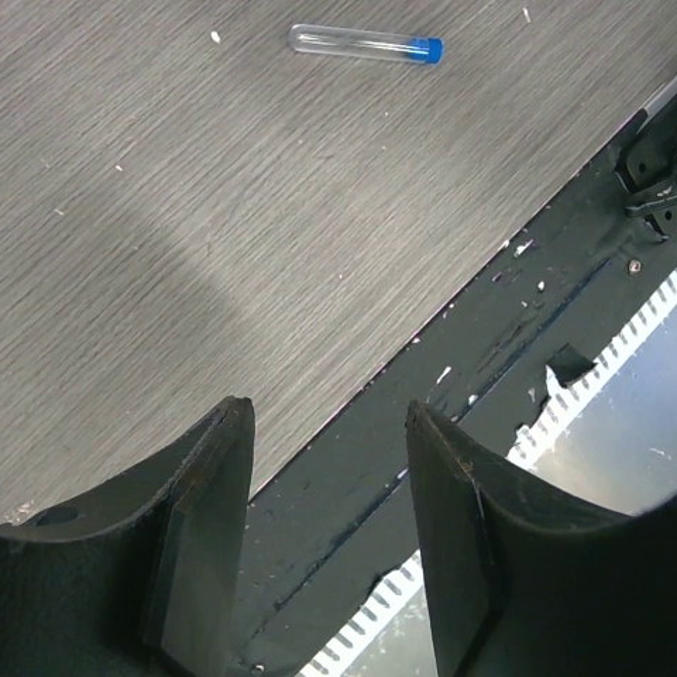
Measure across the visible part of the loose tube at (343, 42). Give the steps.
Physical span ≈ 8.4 cm
Opposite edges: (288, 37), (442, 52)
Span in the image = √((442 - 288)² + (52 - 37)²) = 155 px
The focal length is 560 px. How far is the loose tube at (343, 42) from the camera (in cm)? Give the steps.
Depth = focal length × physical span / span in the image = 560 × 8.4 / 155 = 30.3 cm
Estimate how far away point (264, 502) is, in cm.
31.3
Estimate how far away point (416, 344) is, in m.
0.33
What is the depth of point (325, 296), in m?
0.31
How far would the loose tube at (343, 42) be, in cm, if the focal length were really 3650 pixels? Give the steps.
Depth = focal length × physical span / span in the image = 3650 × 8.4 / 155 = 197.8 cm
